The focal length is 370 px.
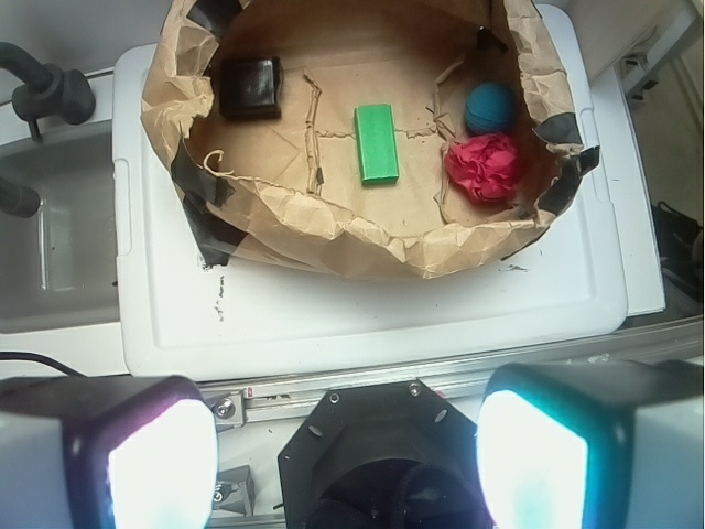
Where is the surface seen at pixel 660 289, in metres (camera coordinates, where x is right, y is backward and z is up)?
(0.265, -0.274, -0.016)

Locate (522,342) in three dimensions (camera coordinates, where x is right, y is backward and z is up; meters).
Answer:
(0.145, -0.276, -0.056)

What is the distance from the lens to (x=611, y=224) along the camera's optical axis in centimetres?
28.0

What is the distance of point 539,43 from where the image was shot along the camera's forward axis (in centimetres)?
18.7

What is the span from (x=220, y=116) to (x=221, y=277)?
0.137 m

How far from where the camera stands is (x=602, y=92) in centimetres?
29.0

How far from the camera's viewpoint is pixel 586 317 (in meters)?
0.275

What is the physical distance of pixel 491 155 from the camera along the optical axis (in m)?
0.259

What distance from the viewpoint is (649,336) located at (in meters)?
0.271

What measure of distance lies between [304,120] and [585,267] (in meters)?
0.256

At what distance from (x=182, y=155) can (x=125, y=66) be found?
0.207 m

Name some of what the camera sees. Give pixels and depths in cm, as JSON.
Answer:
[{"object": "black box", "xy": [250, 87], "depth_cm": 28.7}, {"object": "white lid", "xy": [364, 321], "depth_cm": 28.4}]

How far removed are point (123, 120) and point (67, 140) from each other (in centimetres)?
6.8

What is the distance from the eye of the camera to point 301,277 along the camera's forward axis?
0.947 feet

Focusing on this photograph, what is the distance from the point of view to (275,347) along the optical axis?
0.286 meters
